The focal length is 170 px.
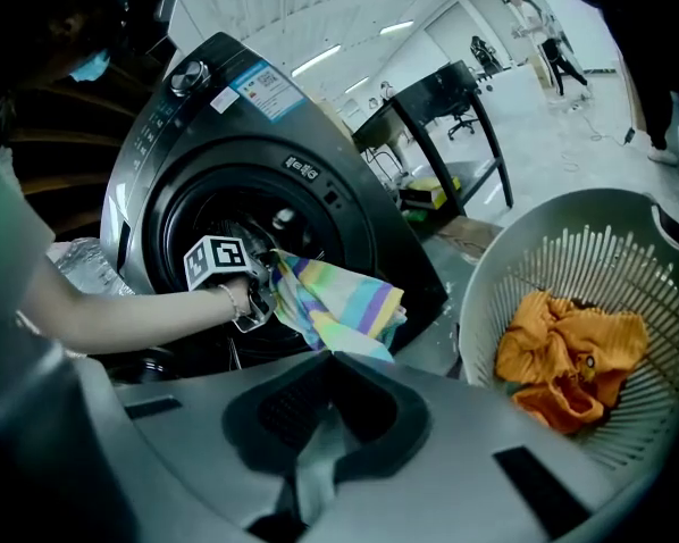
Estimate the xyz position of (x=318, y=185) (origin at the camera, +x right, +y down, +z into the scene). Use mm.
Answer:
(-34, -138, 256)

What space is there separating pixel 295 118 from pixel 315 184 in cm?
10.6

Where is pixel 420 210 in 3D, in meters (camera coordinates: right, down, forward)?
(0.431, -0.320, 0.827)

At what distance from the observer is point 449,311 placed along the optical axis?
1.515 feet

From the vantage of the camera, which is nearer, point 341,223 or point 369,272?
point 341,223

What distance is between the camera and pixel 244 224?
0.656 m

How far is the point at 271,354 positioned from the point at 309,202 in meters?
0.395

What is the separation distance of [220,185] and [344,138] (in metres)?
0.213

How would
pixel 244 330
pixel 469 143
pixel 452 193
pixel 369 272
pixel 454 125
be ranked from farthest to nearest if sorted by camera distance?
pixel 454 125 > pixel 469 143 > pixel 452 193 > pixel 369 272 > pixel 244 330

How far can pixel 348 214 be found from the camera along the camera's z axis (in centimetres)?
28.6

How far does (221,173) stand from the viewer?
0.217 metres

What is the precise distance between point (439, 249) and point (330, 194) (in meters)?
0.563

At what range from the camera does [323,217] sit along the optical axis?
286 mm

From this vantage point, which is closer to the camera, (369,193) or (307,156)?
(307,156)

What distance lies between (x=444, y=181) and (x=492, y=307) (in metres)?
0.596

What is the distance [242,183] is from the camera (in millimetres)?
233

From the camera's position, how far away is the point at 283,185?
24.8 centimetres

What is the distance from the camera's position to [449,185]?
23.17 inches

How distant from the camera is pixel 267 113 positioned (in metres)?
0.180

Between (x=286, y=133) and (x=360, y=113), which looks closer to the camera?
(x=286, y=133)

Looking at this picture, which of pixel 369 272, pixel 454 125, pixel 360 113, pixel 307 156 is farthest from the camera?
pixel 454 125

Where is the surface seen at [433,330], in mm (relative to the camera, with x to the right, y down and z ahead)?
(282, 177, 466)

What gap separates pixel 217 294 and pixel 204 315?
36 millimetres
